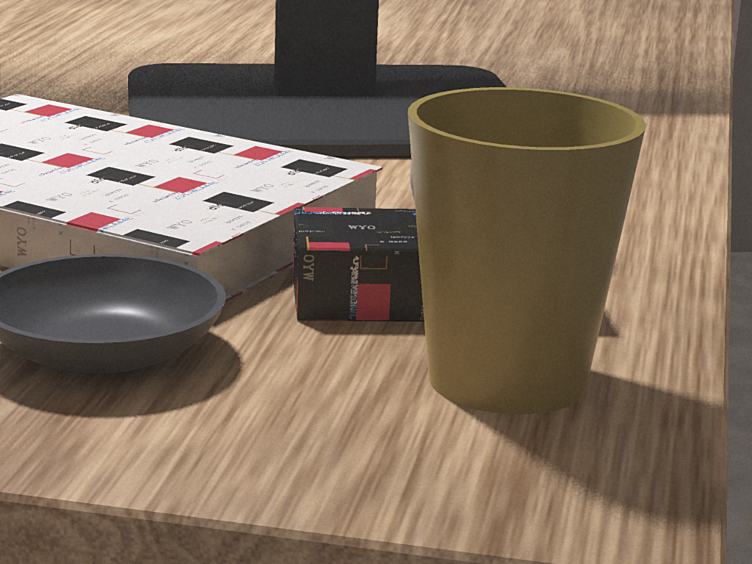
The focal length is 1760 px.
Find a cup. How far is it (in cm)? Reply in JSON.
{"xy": [518, 239], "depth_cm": 58.8}
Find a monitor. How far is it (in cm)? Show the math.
Pixel: (304, 87)
Opposite edges: (128, 79), (499, 79)
Size in pixels = 499 - 128 = 371 px
True size: about 21.8 cm
Depth = focal length * true size / size in pixels = 1760 * 21.8 / 371 = 103.4 cm
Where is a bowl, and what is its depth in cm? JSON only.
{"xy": [106, 311], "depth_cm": 68.2}
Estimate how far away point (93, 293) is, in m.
0.69
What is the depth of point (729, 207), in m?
0.86
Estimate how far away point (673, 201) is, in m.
0.86
